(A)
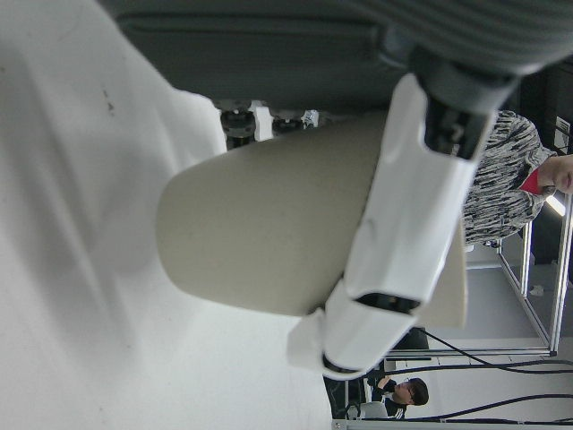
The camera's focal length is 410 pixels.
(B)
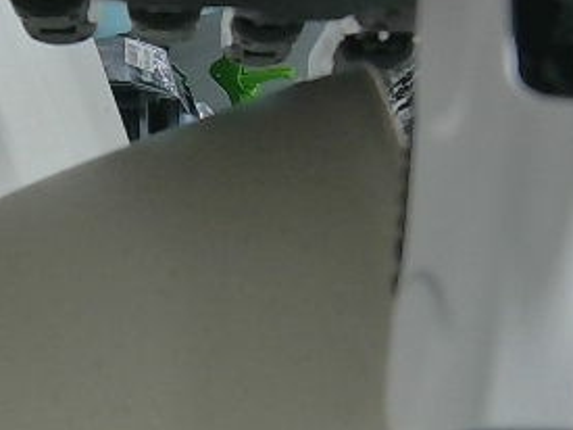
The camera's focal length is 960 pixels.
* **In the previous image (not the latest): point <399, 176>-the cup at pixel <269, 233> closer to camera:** point <399, 176>
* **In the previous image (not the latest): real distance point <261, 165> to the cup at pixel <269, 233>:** 2.2 cm
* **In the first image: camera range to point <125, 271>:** 18.0 cm
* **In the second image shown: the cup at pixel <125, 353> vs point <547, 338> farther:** the cup at pixel <125, 353>
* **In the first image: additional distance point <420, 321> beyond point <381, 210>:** 3.0 cm
